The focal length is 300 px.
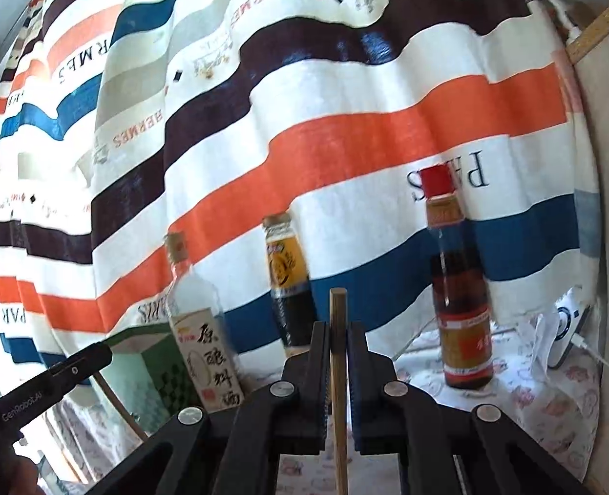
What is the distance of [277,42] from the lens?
10.15 inches

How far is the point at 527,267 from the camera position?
237 mm

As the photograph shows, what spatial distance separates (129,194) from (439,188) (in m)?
0.421

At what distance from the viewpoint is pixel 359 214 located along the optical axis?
0.275 m

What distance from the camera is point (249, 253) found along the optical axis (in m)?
0.364

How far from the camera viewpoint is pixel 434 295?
0.312 m

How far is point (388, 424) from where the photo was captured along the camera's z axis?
6.5cm

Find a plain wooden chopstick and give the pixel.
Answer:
[339, 392]

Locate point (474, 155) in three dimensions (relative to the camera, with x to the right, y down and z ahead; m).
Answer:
(0.158, -0.089, 0.241)

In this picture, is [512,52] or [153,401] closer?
[512,52]

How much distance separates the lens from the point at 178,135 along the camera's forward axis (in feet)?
1.151

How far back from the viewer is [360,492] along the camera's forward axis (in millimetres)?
256

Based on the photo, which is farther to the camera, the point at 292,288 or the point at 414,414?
the point at 292,288

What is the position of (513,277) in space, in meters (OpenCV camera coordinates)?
(0.207, 0.029, 0.245)

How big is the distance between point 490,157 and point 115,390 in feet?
1.813

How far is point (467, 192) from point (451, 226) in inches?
1.57

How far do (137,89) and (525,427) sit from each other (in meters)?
0.687

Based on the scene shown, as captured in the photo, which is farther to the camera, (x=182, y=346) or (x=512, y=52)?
(x=182, y=346)
